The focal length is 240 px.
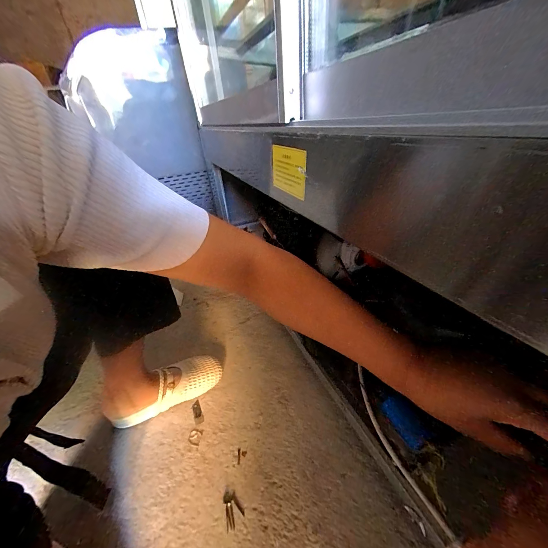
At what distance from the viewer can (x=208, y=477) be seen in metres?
0.444

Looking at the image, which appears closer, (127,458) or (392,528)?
(392,528)

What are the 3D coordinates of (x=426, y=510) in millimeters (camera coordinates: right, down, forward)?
(193, 298, 303)

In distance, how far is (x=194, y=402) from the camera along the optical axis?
0.562 metres

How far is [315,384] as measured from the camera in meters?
0.579

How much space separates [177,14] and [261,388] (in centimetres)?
103.4

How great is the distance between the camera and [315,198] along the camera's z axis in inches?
11.87

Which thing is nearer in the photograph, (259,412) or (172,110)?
(259,412)

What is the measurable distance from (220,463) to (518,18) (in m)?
0.653

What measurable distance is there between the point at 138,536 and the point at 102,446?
187 mm

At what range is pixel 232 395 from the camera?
1.868 ft

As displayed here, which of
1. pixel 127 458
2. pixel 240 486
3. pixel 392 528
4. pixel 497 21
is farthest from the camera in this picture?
pixel 127 458

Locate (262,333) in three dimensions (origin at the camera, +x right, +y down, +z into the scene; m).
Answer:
(-0.033, 0.181, 0.726)

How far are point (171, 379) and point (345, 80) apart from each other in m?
0.601

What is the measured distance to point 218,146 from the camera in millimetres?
666

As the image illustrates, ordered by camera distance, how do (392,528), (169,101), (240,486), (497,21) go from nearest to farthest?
(497,21), (392,528), (240,486), (169,101)

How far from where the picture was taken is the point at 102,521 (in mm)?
397

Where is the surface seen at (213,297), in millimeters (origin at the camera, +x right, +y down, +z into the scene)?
(-224, 87, 891)

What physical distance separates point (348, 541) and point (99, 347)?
51.1 centimetres

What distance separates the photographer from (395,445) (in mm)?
354

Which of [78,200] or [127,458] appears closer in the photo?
[78,200]

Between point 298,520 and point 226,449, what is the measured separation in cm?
16.9

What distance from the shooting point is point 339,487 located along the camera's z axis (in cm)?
41.7
